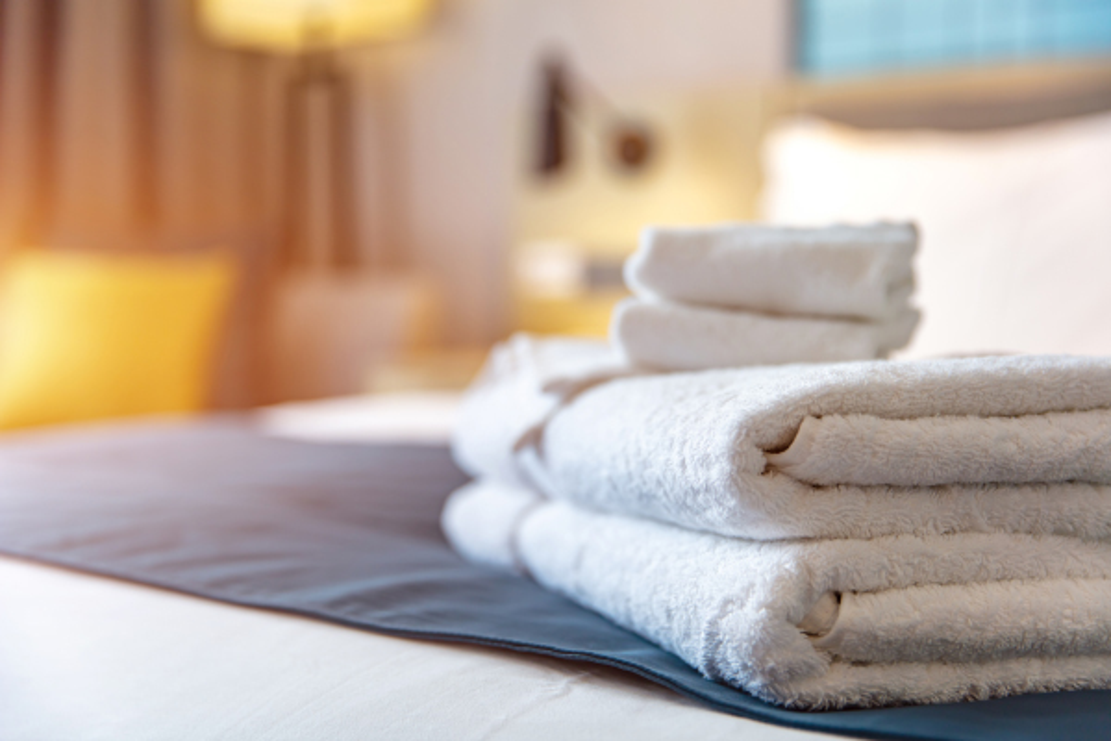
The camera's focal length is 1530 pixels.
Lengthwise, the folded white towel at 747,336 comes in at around 18.2 centimeters.
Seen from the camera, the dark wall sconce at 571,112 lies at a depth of 244.7 centimeters.
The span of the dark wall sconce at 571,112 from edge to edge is 19.3 centimeters.
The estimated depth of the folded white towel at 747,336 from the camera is 92.6 centimeters.
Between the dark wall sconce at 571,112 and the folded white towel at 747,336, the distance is 157.4 centimeters.
